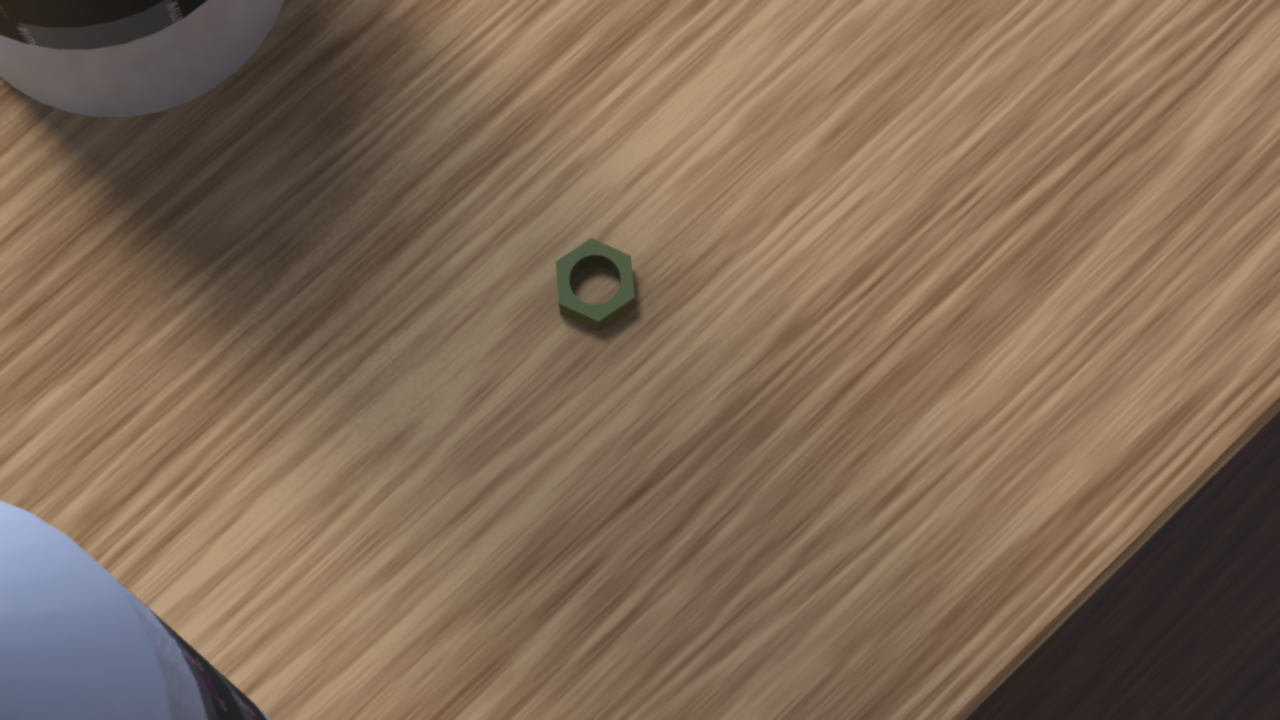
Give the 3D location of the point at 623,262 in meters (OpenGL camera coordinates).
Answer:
(-0.004, 0.021, -0.551)

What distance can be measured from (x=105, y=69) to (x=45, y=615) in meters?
0.231

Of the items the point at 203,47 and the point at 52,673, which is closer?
the point at 52,673

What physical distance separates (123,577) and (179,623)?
1.5cm

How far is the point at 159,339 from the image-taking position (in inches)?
21.85

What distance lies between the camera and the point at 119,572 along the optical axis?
0.542 metres

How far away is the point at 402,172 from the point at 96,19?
79mm

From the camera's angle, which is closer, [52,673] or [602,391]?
[52,673]

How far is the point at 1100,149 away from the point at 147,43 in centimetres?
20.5

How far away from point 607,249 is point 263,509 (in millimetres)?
91

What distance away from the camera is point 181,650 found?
0.389m

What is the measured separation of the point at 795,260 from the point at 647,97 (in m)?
0.049

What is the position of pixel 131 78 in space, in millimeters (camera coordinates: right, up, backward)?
(-107, 59, -548)

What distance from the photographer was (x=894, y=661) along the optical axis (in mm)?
537

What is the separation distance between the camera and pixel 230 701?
0.427 metres

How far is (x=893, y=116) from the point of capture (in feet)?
1.864

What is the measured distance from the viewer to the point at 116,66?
0.540 m

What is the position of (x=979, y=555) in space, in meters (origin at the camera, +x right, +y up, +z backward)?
(0.071, -0.041, -0.543)

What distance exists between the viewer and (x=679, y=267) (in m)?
0.559

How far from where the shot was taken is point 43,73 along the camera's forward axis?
21.49 inches

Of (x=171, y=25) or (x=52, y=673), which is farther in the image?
(x=171, y=25)
